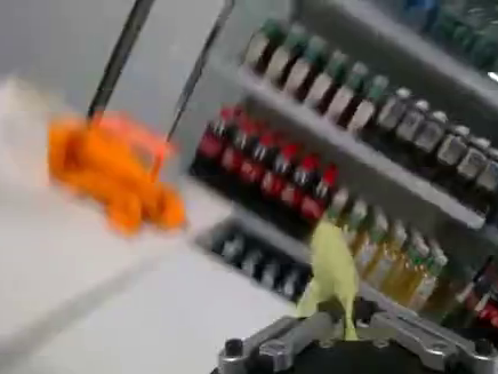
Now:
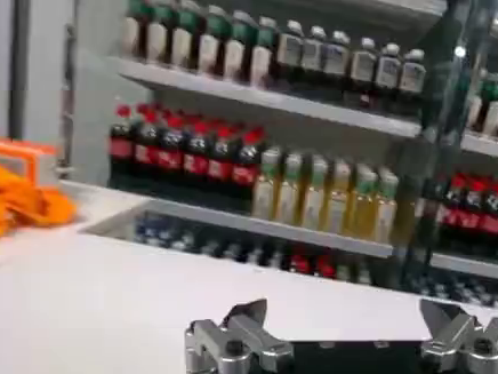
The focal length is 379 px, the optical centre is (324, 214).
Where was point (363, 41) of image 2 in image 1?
[459, 127]
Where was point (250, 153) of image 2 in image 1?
[324, 190]
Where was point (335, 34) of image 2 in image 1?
[436, 113]
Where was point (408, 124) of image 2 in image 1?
[473, 214]
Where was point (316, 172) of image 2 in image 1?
[376, 228]
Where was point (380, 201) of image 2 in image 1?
[424, 274]
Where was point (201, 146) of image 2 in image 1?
[283, 169]
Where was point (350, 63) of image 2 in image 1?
[440, 143]
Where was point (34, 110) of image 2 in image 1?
[131, 69]
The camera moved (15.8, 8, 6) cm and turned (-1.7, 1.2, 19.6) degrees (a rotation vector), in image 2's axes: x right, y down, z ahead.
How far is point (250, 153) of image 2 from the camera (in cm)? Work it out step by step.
Match in image 1: (324, 190)
Lens distortion: small
With the camera's turn undone = (324, 190) rotated by (1.7, -1.2, -19.6) degrees = (306, 182)
Parallax in x = 306 - 250 = 56 px
Pixels from centre = 306 - 324 = -18 px
Depth = (focal length × move right - pixels from centre × move ahead) / parallax = (379 × 15.8 - (-18) × 6) / 56 = (5988.2 - (-108)) / 56 = 6096.2 / 56 = 108.9 cm
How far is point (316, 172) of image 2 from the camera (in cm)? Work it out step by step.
Match in image 1: (376, 228)
Lens distortion: small
With the camera's turn undone = (376, 228) rotated by (1.7, -1.2, -19.6) degrees = (368, 200)
Parallax in x = 368 - 316 = 52 px
Pixels from centre = 368 - 324 = 44 px
Depth = (focal length × move right - pixels from centre × move ahead) / parallax = (379 × 15.8 - 44 × 6) / 52 = (5988.2 - 264) / 52 = 5724.2 / 52 = 110.1 cm
